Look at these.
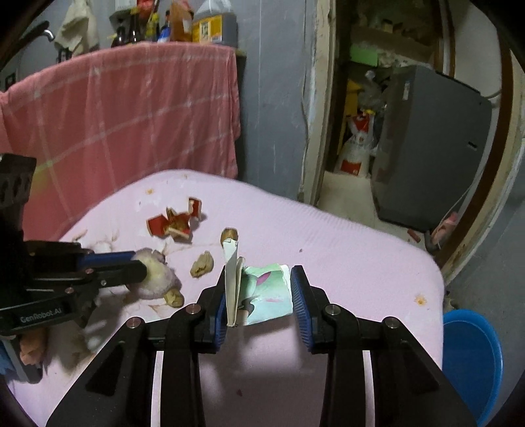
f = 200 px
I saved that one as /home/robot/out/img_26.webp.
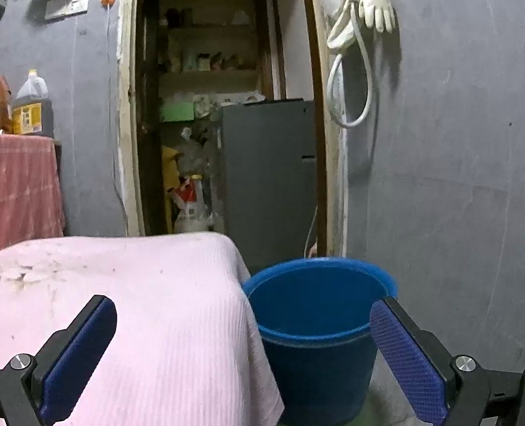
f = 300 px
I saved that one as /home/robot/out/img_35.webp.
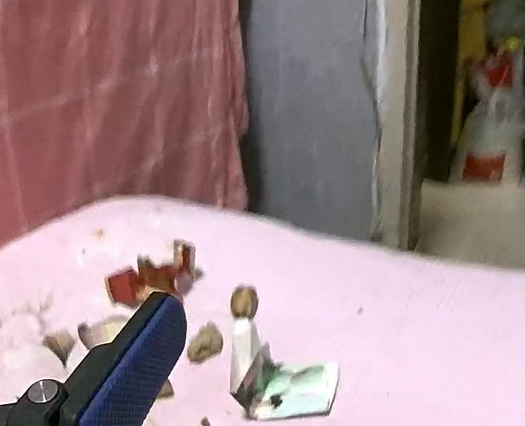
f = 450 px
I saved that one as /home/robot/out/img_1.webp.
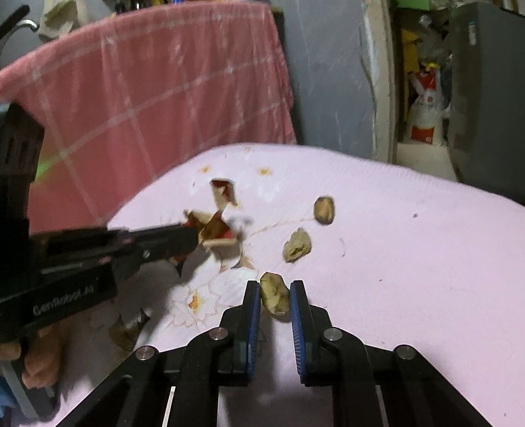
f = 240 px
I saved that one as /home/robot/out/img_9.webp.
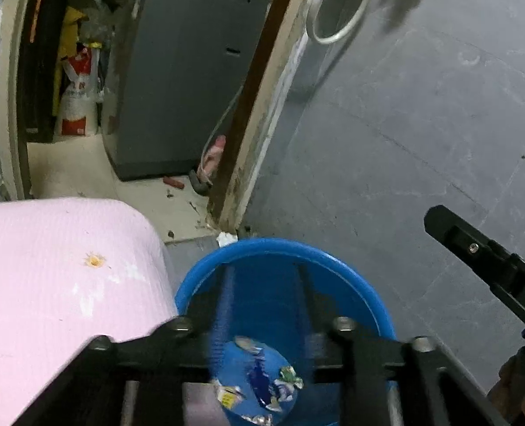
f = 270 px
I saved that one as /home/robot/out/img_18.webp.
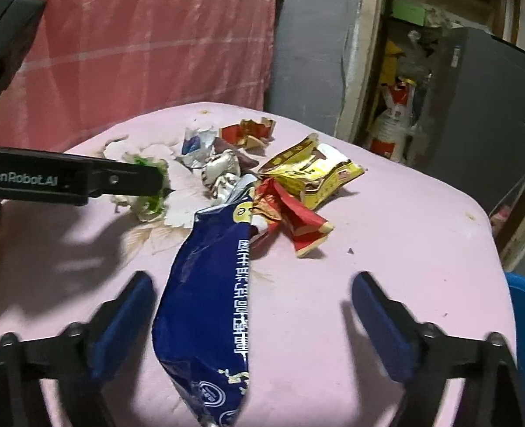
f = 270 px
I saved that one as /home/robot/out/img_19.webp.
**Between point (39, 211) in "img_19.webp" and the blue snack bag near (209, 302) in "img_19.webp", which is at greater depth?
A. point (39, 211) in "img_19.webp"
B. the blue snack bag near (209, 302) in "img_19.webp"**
A.

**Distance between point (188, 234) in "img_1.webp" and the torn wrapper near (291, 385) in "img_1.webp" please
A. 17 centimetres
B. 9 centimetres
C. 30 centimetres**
A.

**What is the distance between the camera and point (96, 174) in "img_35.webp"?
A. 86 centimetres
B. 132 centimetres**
A.

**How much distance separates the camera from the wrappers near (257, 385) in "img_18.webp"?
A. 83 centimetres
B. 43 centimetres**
B.

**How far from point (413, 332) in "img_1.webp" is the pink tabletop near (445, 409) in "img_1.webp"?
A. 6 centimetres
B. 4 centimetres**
A.

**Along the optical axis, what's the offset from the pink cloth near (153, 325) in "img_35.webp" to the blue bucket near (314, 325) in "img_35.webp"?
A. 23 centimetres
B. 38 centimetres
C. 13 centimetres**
B.

